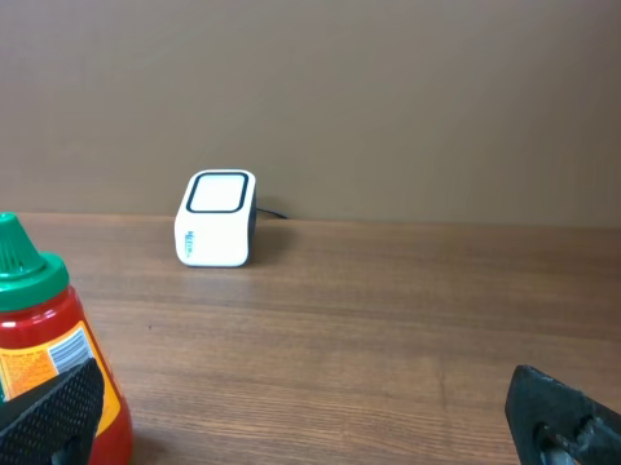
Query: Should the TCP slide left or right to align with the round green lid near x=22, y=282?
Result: Left.
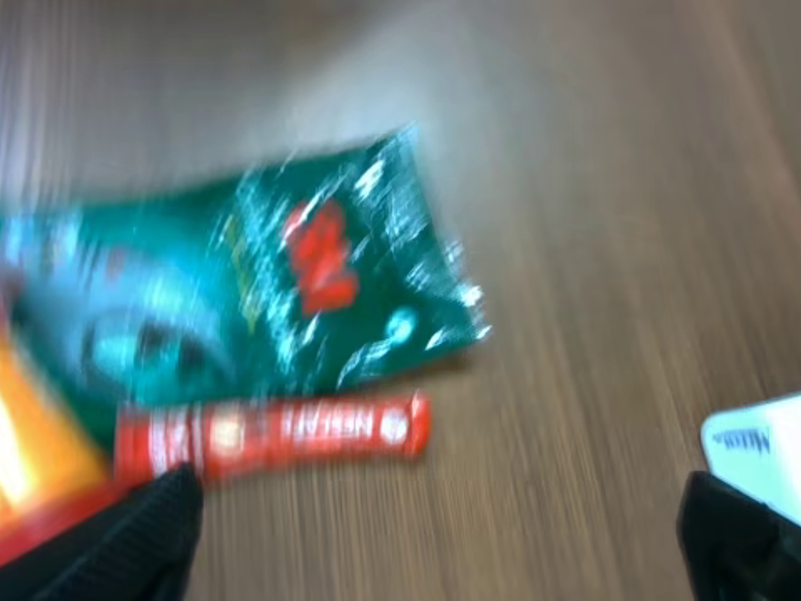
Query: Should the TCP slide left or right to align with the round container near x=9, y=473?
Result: Left.
